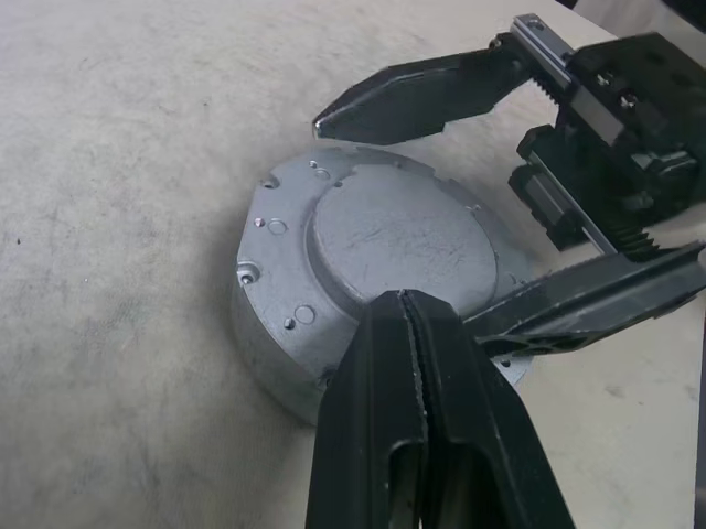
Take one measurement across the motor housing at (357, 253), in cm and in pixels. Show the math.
Actual size ≈ 8.1 cm
Edge pixels: (236, 336), (459, 185)
Size in the image = sqrt((459 - 236)^2 + (336 - 185)^2) = 269 px
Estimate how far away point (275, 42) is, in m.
0.23
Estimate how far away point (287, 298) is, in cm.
10.2
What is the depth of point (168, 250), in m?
0.13
